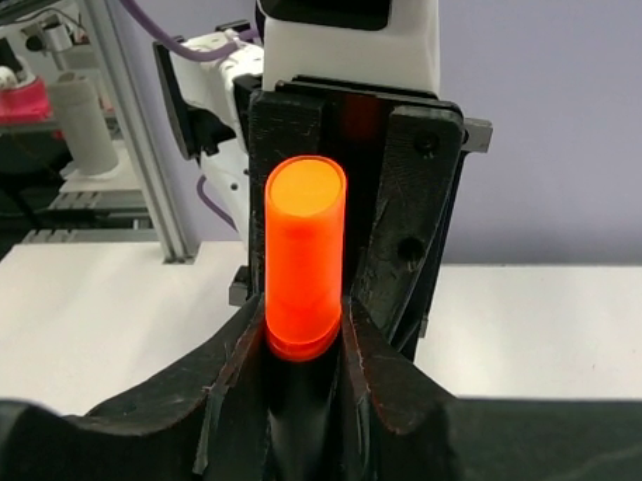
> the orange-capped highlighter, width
The true width of the orange-capped highlighter is 1.5 cm.
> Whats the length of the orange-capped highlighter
From one end to the other, the orange-capped highlighter is roughly 4.3 cm.
